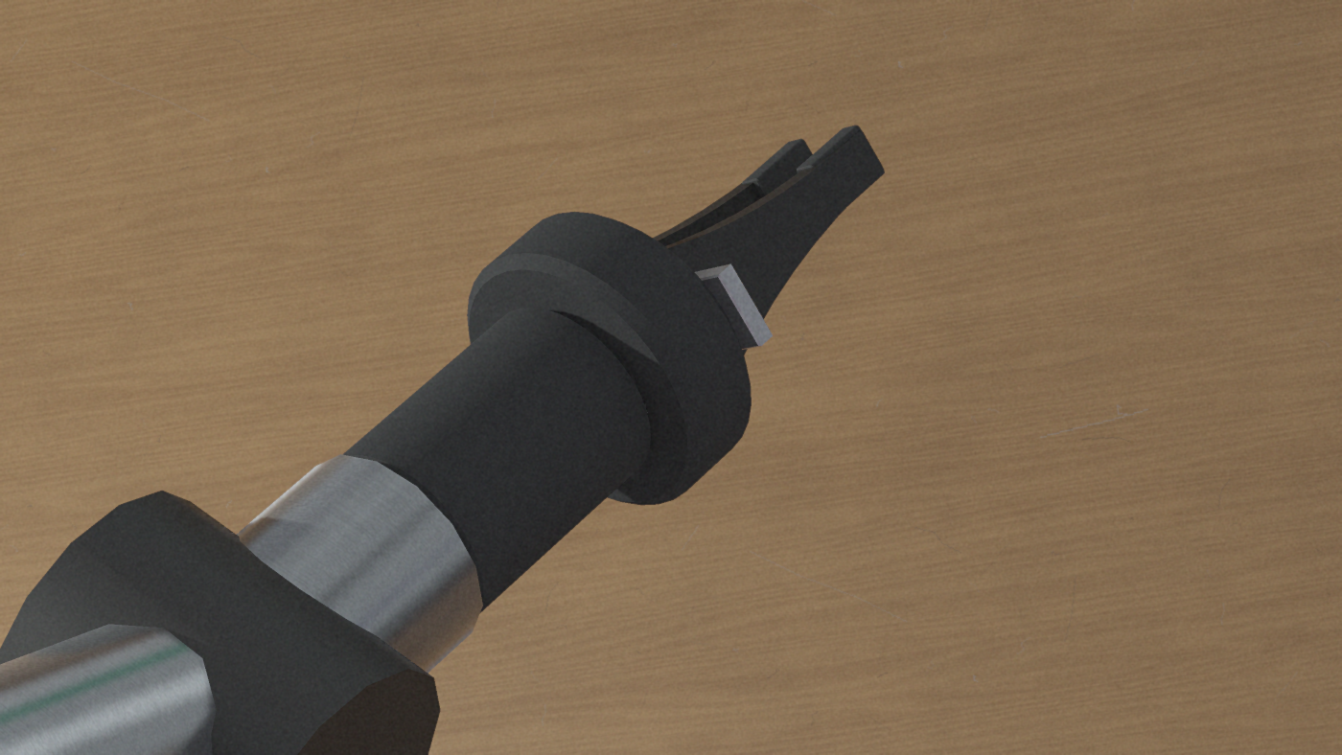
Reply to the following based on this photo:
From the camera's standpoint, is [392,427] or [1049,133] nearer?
[392,427]

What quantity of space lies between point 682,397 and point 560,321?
1.49 inches

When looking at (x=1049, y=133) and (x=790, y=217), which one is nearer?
(x=790, y=217)

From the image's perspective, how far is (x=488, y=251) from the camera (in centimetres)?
227.5

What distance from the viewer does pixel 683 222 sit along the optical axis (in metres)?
1.308

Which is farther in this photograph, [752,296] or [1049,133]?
[1049,133]

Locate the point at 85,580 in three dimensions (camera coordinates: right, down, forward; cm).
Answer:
(-14.3, 5.0, 115.0)

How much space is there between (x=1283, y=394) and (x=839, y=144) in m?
0.899

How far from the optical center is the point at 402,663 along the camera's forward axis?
1149 millimetres

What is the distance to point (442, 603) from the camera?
1185 mm

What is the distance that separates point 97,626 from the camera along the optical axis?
114.4 centimetres

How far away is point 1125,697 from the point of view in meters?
2.128

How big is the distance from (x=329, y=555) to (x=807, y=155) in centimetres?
22.8

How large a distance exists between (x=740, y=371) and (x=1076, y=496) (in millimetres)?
943

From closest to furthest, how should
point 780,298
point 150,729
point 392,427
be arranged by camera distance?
point 150,729, point 392,427, point 780,298

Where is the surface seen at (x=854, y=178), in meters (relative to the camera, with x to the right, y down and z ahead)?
(0.051, -0.055, 1.305)

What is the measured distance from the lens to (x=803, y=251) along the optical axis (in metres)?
1.288

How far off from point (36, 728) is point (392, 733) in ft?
0.348

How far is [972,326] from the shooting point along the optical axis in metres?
2.212

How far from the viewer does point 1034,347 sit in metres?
2.202

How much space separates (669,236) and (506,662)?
0.915 meters

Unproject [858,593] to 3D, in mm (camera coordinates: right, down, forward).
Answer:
(87, 100, 2172)

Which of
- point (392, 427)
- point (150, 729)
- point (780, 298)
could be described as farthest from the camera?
point (780, 298)
